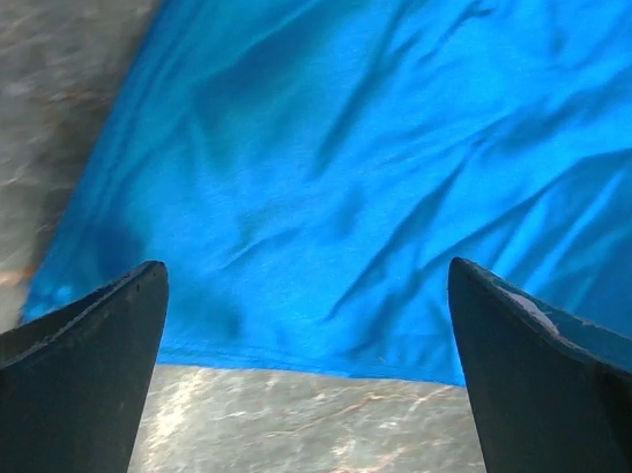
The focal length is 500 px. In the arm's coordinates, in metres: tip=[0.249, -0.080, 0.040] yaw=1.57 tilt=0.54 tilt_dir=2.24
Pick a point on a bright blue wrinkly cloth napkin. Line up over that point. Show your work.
Bright blue wrinkly cloth napkin: pixel (417, 97)
Spot straight below the gripper: (263, 215)
Offset right in the picture ≈ 0.060 m
Offset up in the picture ≈ 0.033 m
Picture right, in the arm's axes = (cos(yaw), sin(yaw)) = (cos(1.57), sin(1.57)) = (0.001, 1.000)
Picture up, in the arm's axes = (-sin(yaw), cos(yaw)) = (-1.000, 0.001)
Move = offset right × picture right + offset up × picture up = 0.060 × (0.001, 1.000) + 0.033 × (-1.000, 0.001) = (-0.033, 0.060) m
New position = tip + move = (0.249, -0.080) + (-0.033, 0.060) = (0.216, -0.020) m
Length of the move = √((-0.033)² + 0.060²) = 0.068 m
Already lined up (within 0.02 m)? 0.068 ≥ 0.02, so no
